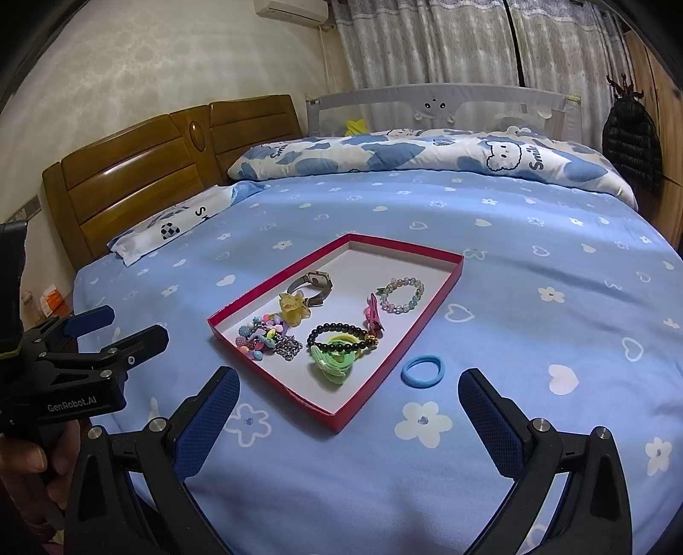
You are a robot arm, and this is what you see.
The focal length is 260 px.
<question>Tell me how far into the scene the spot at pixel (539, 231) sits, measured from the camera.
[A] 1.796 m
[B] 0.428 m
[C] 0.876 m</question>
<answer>B</answer>
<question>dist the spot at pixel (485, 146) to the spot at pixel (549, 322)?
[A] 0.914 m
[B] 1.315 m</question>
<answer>A</answer>
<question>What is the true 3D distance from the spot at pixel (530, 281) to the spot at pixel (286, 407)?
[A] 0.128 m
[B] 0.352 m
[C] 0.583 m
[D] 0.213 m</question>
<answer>B</answer>
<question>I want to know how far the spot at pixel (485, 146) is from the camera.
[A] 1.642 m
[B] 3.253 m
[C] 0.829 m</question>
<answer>C</answer>
